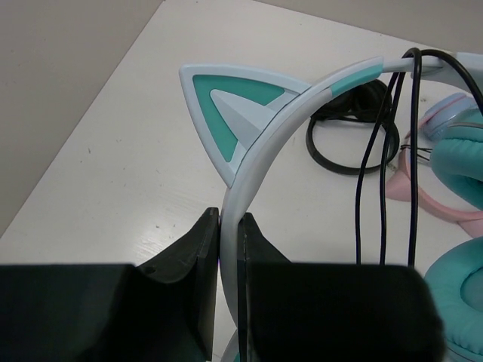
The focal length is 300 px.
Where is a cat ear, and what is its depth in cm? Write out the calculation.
Position in the image: (226, 105)
Edge pixels: (182, 66), (262, 130)
Apparent size = √((262 − 182)² + (130 − 66)²) = 102 px
Physical size ≈ 4.0 cm
Distance from the camera = focal length × physical size / apparent size = 300 × 4.0 / 102 = 11.8 cm
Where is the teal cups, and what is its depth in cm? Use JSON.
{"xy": [460, 158], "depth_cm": 14.0}
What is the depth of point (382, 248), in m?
0.43
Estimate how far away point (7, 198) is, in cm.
42.6
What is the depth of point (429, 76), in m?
0.13
